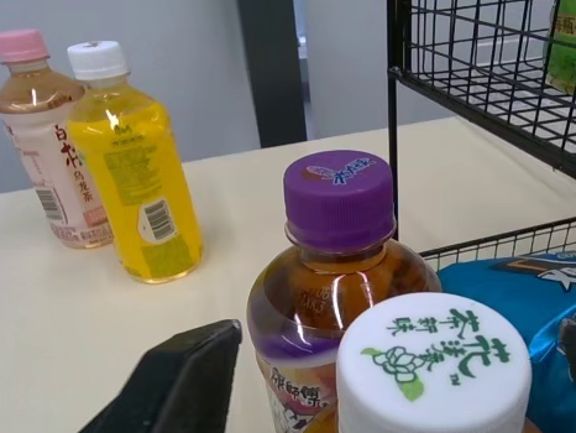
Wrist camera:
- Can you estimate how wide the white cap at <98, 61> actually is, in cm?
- 2.9 cm
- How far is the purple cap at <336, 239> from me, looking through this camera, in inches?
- 4.9 in
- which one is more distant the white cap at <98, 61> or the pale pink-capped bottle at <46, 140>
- The pale pink-capped bottle
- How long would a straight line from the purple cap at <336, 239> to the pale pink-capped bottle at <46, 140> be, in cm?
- 31.9 cm
